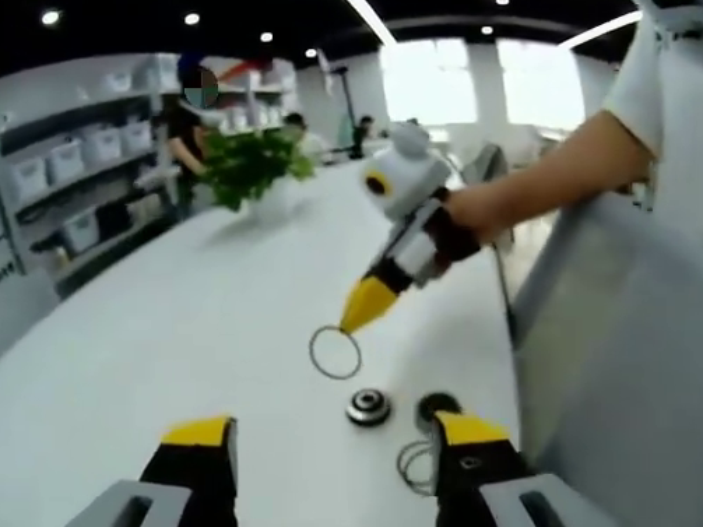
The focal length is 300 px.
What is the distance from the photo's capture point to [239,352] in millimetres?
362

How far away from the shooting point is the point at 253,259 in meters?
0.64

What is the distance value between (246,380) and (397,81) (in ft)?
17.72

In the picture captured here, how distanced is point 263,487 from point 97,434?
0.834 ft

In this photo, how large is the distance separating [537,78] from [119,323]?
5.83 meters

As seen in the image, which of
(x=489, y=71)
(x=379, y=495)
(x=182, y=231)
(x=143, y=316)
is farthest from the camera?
(x=489, y=71)

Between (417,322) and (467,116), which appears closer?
(417,322)

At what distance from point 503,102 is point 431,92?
126.8 cm

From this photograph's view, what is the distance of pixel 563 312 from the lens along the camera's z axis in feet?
0.86

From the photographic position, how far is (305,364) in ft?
1.09

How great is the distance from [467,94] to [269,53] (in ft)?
10.82

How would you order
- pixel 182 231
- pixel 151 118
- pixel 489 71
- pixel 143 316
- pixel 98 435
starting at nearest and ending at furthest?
pixel 98 435
pixel 143 316
pixel 182 231
pixel 151 118
pixel 489 71

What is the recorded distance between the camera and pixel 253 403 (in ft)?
0.93

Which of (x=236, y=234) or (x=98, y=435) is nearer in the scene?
(x=98, y=435)

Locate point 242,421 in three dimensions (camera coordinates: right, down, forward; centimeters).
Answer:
(-11.1, 16.3, 26.2)

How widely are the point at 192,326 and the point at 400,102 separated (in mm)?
5211

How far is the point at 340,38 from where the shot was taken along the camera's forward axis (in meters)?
4.14

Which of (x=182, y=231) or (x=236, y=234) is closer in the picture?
(x=236, y=234)

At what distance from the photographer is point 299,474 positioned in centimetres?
20.6

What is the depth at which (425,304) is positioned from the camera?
405 millimetres

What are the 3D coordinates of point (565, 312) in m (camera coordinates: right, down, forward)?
(0.232, 0.048, 0.258)

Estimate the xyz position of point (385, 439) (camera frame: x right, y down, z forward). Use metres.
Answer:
(0.033, 0.155, 0.230)

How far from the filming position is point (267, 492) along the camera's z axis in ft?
0.62
